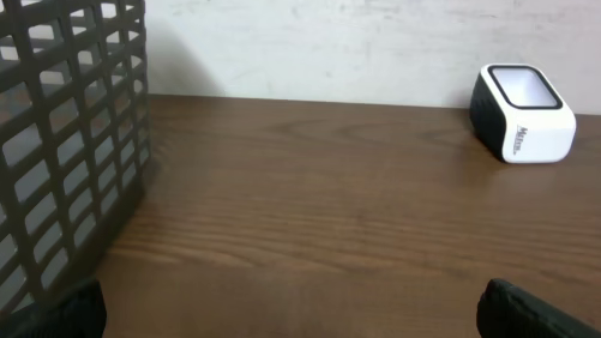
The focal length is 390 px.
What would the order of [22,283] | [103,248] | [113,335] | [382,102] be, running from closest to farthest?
[22,283] < [113,335] < [103,248] < [382,102]

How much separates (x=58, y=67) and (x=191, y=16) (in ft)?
1.257

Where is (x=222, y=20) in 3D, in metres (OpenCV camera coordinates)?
(-0.114, -0.216, 0.561)

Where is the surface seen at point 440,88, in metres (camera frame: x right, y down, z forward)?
(0.218, -0.126, 0.608)

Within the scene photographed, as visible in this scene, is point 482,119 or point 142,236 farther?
point 482,119

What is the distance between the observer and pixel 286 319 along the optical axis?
0.285 meters

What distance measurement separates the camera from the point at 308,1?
543 millimetres

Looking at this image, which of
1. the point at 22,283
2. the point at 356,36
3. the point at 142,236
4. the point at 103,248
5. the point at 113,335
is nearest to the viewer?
the point at 22,283

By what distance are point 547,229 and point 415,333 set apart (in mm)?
197

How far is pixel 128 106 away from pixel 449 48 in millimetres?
461

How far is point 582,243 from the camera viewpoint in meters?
0.366

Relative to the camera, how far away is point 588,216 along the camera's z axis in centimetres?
40.3

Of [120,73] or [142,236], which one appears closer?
[120,73]

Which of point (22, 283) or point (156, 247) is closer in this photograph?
point (22, 283)

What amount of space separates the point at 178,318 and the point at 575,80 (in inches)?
25.34

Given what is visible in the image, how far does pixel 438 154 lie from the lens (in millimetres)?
498

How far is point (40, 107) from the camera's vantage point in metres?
0.202

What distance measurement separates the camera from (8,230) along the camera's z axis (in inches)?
7.63

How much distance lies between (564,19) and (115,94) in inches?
23.31

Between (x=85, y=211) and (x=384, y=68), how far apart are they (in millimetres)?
464

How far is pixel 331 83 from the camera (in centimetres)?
60.8

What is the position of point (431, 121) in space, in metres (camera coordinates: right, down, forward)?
(0.192, -0.070, 0.576)

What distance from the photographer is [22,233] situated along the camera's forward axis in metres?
0.205
